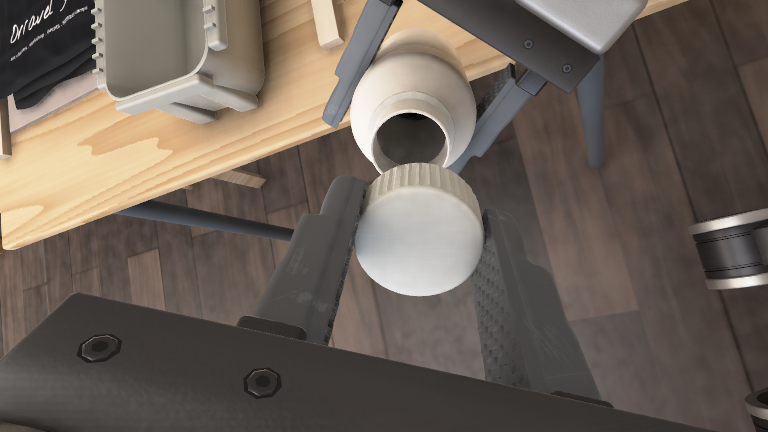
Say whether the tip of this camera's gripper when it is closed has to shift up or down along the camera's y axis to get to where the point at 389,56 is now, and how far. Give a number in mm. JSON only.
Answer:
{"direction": "up", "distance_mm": 78}

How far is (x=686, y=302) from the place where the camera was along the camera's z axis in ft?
3.106

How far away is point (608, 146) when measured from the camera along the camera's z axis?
1028 mm

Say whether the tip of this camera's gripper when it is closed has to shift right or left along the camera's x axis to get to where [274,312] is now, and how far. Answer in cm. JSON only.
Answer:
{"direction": "left", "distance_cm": 3.2}

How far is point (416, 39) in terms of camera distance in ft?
0.828

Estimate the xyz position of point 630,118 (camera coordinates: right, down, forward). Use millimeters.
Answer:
(551, -218, 1015)

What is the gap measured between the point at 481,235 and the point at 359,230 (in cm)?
3.6

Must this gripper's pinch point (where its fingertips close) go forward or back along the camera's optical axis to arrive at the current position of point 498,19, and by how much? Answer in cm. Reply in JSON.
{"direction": "forward", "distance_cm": 4.0}

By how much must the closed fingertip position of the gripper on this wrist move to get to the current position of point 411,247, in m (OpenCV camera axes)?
(-0.003, 0.009, -0.014)

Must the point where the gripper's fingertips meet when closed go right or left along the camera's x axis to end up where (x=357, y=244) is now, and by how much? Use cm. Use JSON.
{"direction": "left", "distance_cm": 2.0}

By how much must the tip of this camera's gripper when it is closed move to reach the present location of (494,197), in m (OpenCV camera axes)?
(0.261, -0.047, 0.966)

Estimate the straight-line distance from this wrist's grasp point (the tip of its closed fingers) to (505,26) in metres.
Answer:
0.100

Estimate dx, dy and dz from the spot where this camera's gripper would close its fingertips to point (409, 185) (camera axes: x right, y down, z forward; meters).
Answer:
(-0.004, -0.010, -0.023)

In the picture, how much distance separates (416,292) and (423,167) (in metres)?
0.040

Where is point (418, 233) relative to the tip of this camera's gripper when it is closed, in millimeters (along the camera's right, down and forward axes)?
(-1, 4, -17)

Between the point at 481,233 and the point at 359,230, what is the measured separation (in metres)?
0.036

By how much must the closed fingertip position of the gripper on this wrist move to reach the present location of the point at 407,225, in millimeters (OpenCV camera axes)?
(-5, 2, -18)

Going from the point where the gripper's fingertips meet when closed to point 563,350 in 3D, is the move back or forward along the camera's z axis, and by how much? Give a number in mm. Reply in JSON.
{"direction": "back", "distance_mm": 58}

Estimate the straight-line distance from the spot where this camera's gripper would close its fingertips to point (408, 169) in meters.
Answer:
0.021

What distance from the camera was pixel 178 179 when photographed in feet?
1.649
